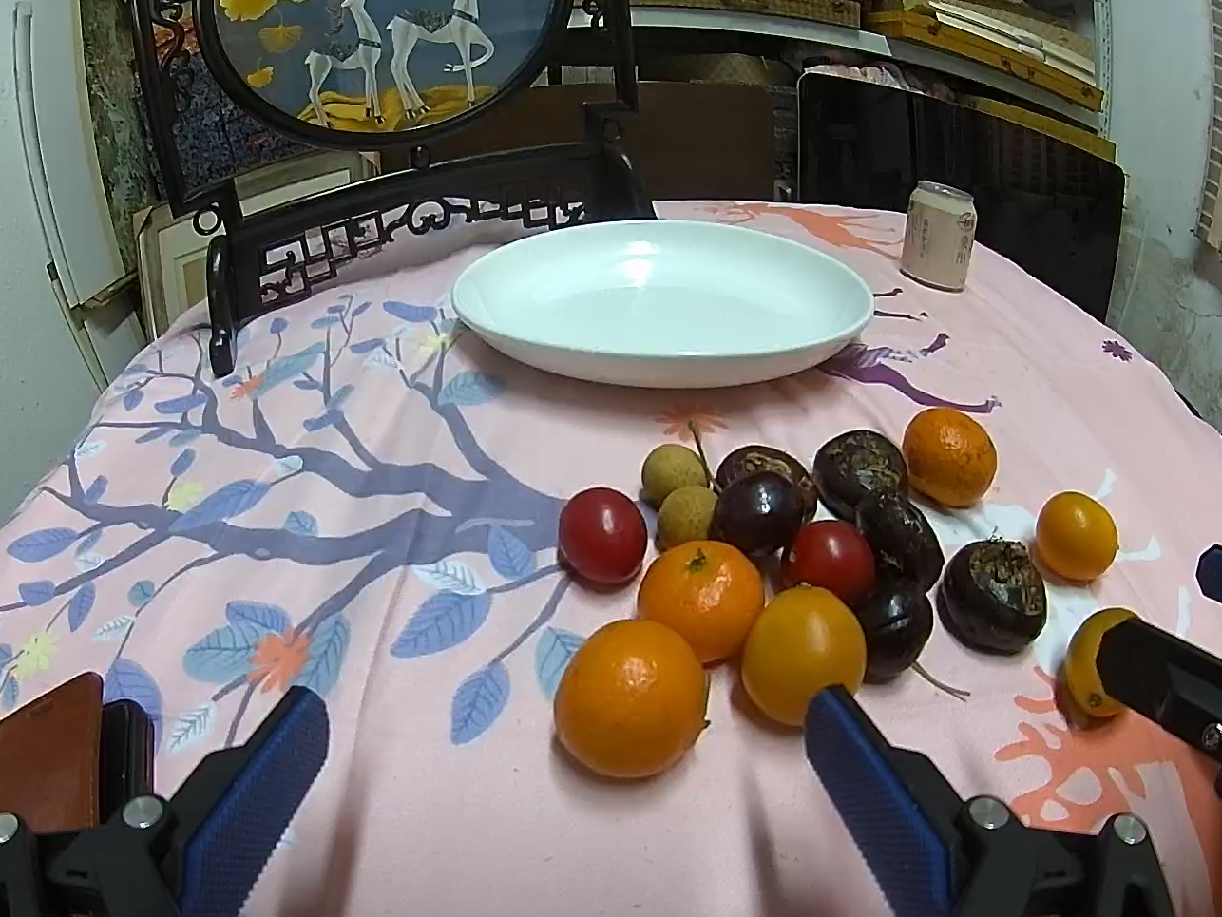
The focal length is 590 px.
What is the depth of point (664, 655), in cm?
13.7
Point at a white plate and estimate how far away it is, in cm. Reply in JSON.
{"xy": [630, 302], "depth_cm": 36.0}
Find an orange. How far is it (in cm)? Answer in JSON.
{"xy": [630, 701], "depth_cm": 12.9}
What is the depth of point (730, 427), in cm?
25.8
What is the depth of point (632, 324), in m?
0.336
